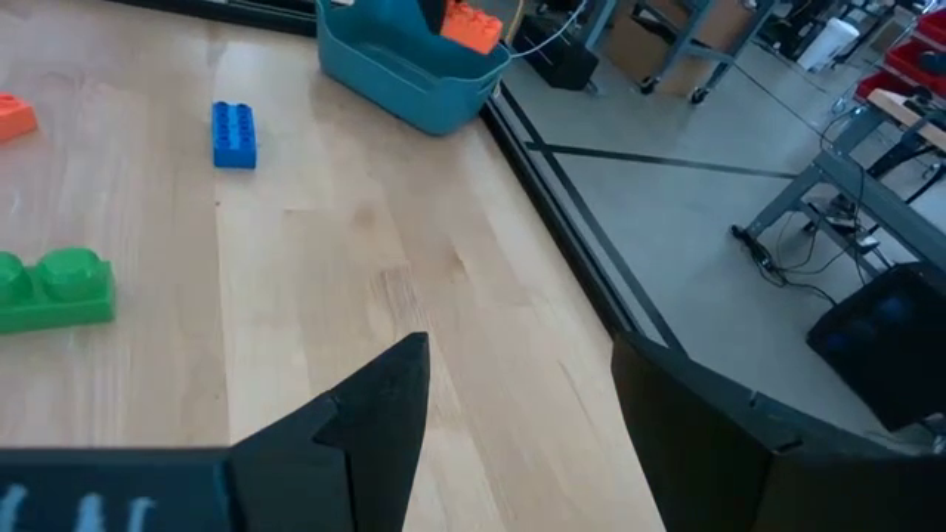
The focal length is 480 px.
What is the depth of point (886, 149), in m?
2.35
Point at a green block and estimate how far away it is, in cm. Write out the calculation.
Position in the image: (56, 293)
Opposite edges: (54, 252), (57, 326)
Apparent span = √((57 − 54)² + (326 − 252)²) = 74 px
Physical span ≈ 4.2 cm
Depth = focal length × physical span ÷ apparent span = 480 × 4.2 ÷ 74 = 27.2 cm
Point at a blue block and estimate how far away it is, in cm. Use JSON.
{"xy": [231, 117], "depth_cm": 39.9}
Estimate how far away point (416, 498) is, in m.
0.27
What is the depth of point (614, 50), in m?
3.46
